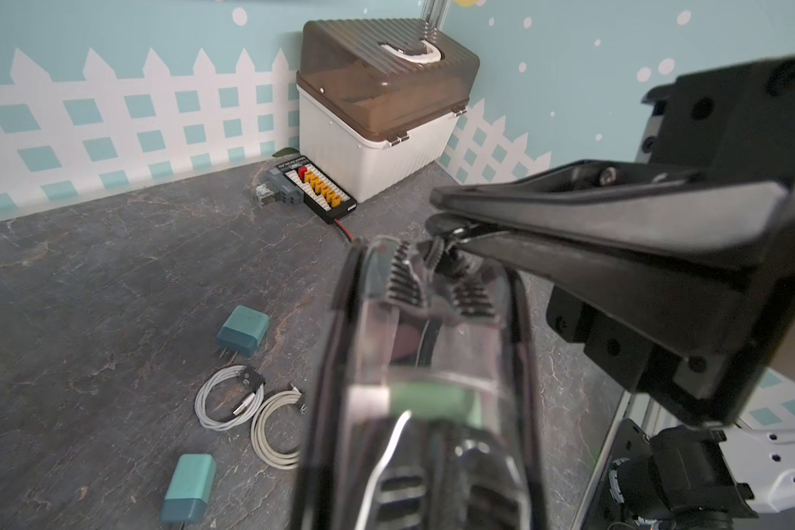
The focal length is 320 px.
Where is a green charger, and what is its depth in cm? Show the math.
Location: (186, 496)
Edge pixels: (166, 493), (206, 506)
Apparent size = √((206 - 166)² + (506 - 493)²) = 42 px
Real size ≈ 3.3 cm
Distance = focal length × real size / apparent size = 320 × 3.3 / 42 = 25.1 cm
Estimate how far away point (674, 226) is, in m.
0.076
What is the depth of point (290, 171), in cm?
56.2
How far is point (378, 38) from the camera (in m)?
0.514
